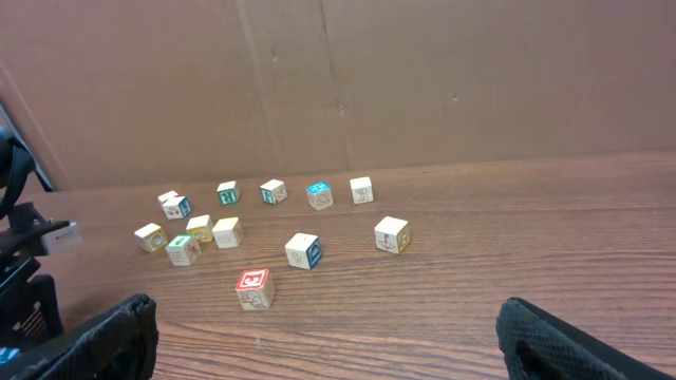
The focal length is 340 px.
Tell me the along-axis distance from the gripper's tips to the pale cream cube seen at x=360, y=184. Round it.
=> Roughly 16 in
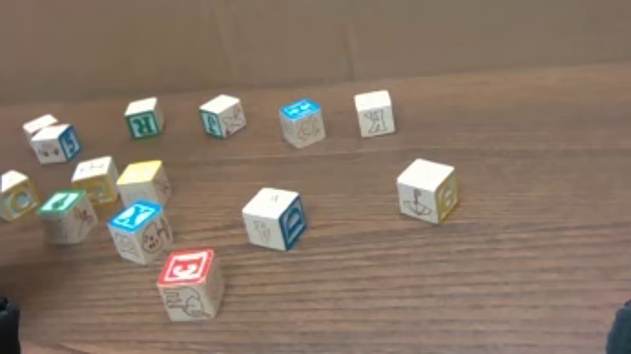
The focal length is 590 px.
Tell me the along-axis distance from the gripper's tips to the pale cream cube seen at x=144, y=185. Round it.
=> Roughly 13 in
